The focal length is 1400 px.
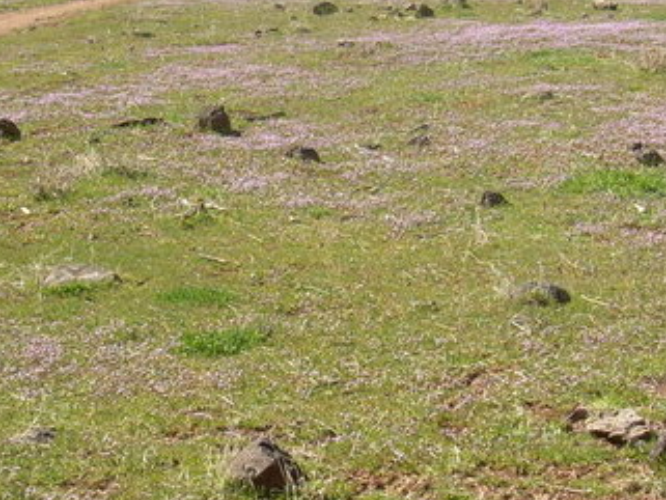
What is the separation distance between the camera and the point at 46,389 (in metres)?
7.07

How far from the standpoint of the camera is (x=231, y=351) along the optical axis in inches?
298

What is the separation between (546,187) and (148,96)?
619 centimetres

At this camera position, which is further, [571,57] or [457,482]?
[571,57]

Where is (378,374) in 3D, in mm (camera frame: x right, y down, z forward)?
(233, 624, 7110)

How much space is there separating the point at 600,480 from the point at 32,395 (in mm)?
2809

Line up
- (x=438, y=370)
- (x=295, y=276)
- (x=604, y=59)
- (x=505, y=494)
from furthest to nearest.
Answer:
(x=604, y=59) > (x=295, y=276) > (x=438, y=370) > (x=505, y=494)

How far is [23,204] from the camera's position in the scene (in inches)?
434

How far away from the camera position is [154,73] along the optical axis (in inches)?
678

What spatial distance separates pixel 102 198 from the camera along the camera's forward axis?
36.2 feet

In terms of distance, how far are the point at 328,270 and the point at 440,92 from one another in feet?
21.0

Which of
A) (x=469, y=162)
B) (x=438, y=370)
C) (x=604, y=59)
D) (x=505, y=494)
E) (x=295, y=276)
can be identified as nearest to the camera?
(x=505, y=494)

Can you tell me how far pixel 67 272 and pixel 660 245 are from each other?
12.3 ft

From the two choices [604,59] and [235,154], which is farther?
[604,59]

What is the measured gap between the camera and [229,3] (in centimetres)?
2378

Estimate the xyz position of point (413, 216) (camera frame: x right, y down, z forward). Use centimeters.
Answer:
(58, -24, 1007)

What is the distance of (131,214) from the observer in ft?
34.5

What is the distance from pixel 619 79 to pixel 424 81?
7.17 feet

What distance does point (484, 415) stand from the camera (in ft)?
21.4

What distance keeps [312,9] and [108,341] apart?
14903 mm

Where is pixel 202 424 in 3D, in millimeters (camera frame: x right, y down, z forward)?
(-584, 790, 6566)

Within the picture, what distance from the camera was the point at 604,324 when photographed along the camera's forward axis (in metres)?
7.56

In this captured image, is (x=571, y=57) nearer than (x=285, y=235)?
No
